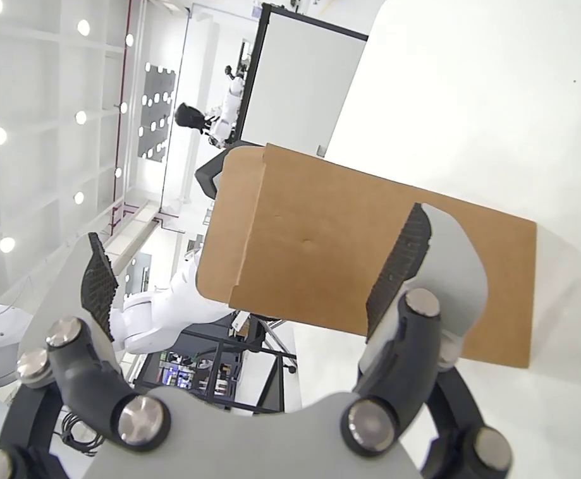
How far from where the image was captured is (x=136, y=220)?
19.769 ft

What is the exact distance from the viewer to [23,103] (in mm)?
3519

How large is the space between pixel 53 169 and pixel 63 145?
15.97 inches

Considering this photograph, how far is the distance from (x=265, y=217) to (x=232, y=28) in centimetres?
662.8

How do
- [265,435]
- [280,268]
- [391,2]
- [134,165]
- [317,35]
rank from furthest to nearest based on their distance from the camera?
[134,165], [317,35], [391,2], [280,268], [265,435]

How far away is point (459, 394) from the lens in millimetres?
84

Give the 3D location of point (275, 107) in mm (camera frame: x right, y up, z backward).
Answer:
(-45, 371, -818)

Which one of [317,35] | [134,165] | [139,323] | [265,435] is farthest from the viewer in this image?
[134,165]

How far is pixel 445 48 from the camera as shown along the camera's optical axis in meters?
0.30

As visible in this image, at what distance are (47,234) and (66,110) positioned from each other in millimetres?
1998

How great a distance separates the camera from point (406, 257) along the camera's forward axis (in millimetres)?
92

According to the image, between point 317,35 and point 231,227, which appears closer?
point 231,227

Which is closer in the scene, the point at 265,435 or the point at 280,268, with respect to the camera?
the point at 265,435

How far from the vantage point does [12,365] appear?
477 millimetres

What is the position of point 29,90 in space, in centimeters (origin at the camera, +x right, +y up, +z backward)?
(-352.9, 199.2, -353.7)

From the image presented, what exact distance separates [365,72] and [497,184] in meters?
0.41

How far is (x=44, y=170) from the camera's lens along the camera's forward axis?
4.17 m

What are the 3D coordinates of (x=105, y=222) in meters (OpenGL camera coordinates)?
(-3.801, 0.345, -5.867)

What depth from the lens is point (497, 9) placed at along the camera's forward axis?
0.23m

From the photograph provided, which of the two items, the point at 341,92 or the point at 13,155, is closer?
the point at 341,92

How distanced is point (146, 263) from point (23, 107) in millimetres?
3488

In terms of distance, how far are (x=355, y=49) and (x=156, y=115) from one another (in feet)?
19.84

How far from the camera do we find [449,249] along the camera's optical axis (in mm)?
87
